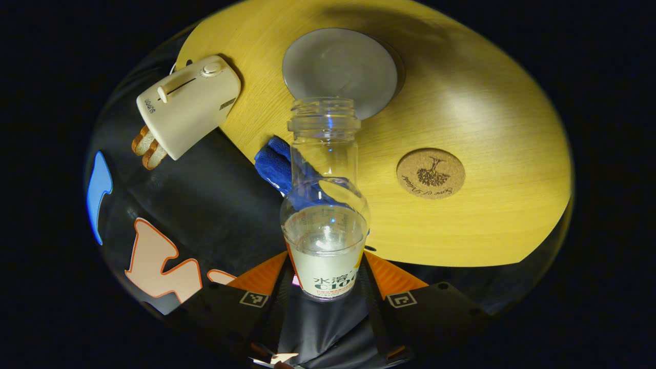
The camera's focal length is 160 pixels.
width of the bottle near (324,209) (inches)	1.9
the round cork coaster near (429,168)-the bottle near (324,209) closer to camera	bottle
